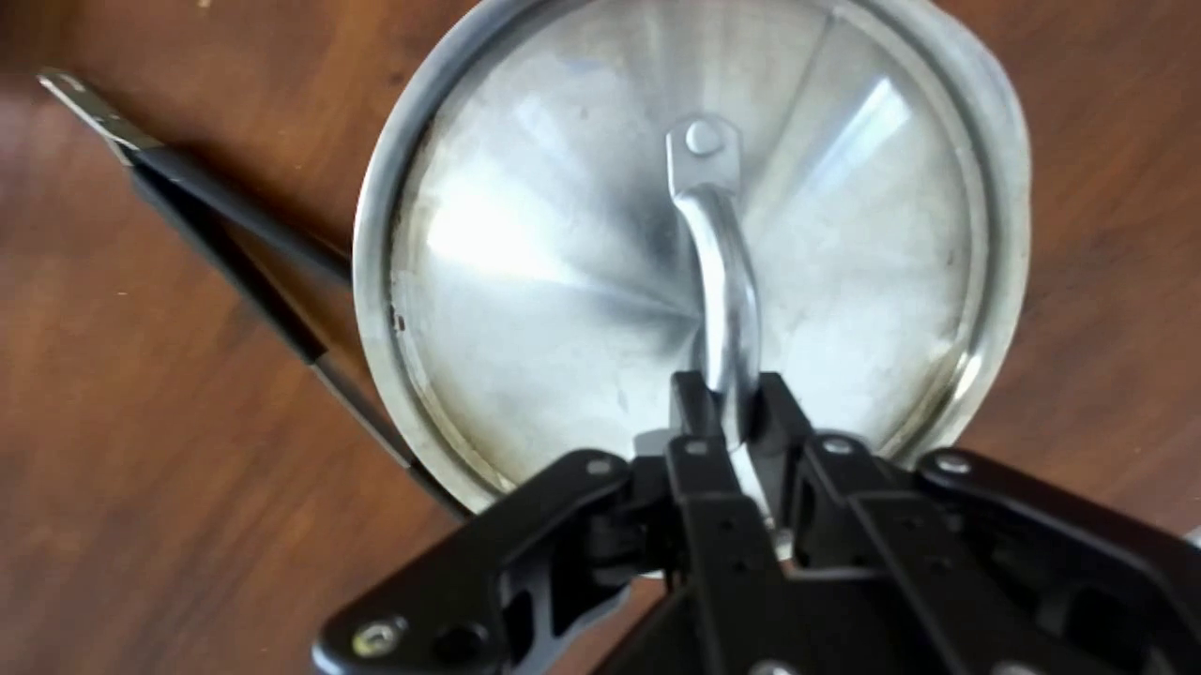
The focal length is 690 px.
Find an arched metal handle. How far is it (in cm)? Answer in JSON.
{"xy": [702, 139], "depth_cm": 18.4}
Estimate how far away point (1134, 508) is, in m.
0.39
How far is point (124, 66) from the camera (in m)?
0.32
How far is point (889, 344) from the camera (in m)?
0.20
